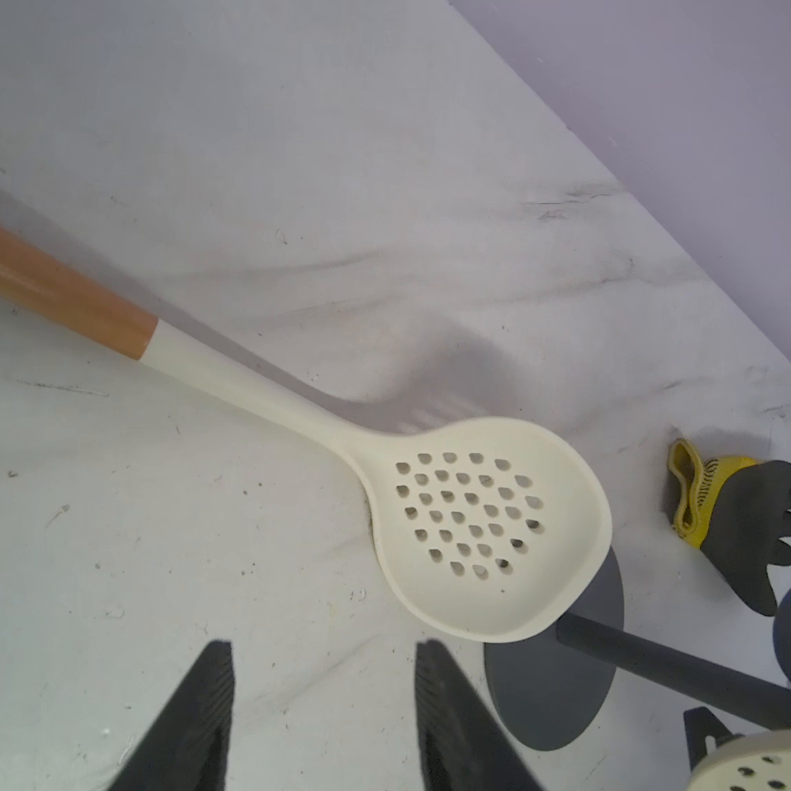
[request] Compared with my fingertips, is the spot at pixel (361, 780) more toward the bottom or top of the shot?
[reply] Bottom.
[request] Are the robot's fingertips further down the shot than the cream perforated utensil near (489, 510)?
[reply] Yes.
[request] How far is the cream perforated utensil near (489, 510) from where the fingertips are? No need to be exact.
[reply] 16 cm.
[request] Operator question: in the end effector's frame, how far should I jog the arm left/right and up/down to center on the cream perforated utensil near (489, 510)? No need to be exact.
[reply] Right 8 cm; down 6 cm.
